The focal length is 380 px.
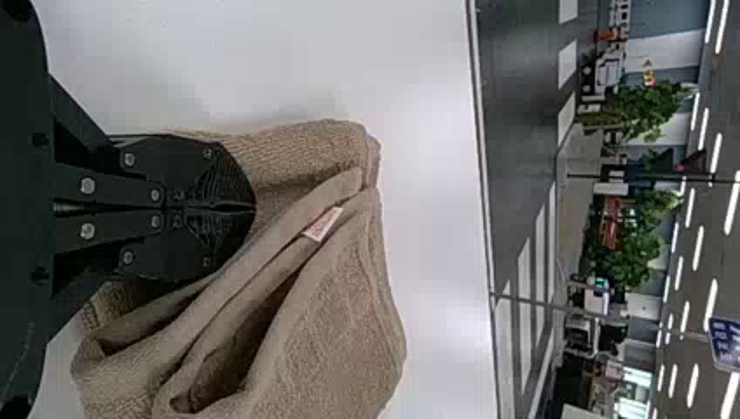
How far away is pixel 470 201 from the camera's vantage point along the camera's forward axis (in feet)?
1.492

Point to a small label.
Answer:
(323, 224)
